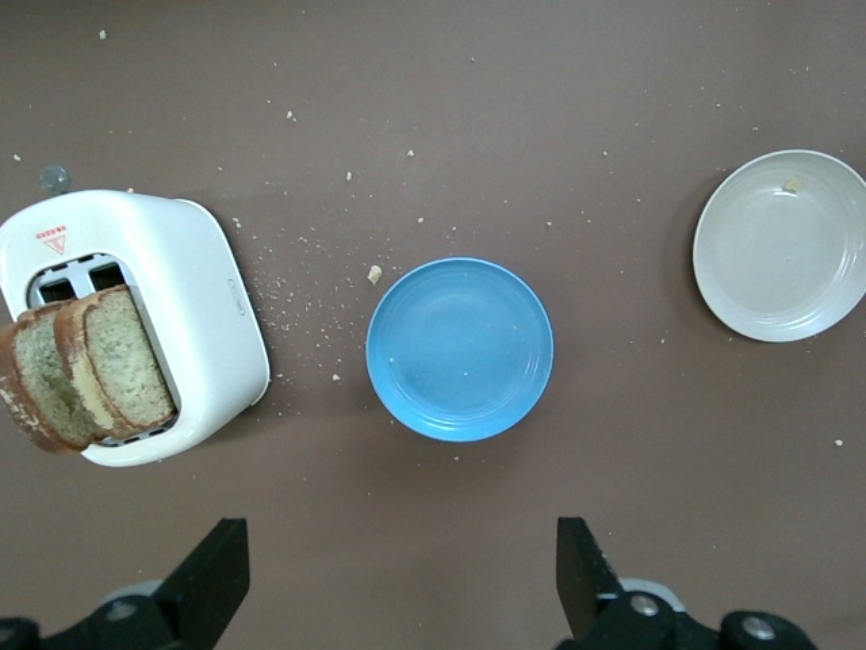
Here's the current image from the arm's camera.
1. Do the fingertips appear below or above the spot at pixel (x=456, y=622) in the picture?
Above
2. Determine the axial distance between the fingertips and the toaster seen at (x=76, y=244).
243 mm
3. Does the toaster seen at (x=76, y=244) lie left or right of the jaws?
Left
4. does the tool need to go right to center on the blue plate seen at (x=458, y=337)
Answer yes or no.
Yes
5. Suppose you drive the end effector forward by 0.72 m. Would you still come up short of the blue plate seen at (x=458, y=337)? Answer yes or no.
No
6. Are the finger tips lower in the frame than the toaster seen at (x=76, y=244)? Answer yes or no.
Yes
